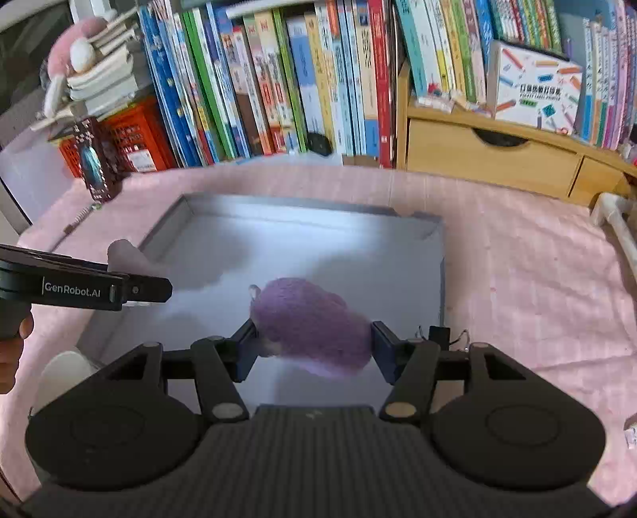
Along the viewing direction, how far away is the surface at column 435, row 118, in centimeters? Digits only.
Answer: 29.8
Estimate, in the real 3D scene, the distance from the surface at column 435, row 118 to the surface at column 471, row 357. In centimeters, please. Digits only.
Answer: 30.5
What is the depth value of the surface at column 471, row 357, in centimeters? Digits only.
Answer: 7.6
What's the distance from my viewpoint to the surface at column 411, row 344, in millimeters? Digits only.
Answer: 95
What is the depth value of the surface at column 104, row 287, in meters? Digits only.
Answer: 0.133
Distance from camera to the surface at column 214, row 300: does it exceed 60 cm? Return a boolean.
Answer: False
